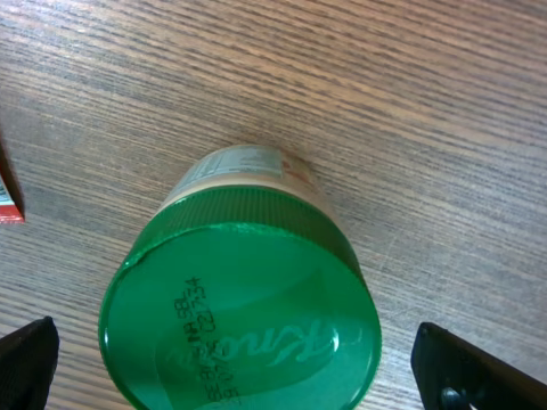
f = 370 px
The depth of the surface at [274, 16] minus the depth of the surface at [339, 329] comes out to 5.6 cm.
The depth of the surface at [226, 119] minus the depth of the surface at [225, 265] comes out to 7.4 cm.
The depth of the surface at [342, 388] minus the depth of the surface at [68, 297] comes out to -9.2 cm.
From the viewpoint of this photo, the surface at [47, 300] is 17.7 cm away.
